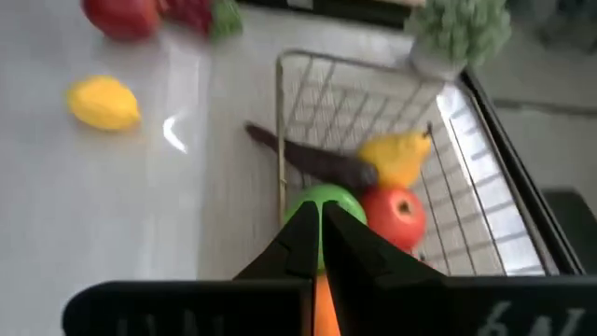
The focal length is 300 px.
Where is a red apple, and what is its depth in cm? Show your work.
Location: (396, 215)
Opposite edges: (367, 194), (424, 231)
Apparent span = √((424 − 367)² + (231 − 194)²) = 68 px
Actual span ≈ 6.5 cm
Depth = focal length × actual span / apparent span = 300 × 6.5 / 68 = 28.7 cm
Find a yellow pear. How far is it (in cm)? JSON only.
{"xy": [396, 159], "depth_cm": 31.4}
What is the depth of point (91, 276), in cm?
26.0
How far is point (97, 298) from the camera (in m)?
0.035
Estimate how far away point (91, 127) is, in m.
0.324
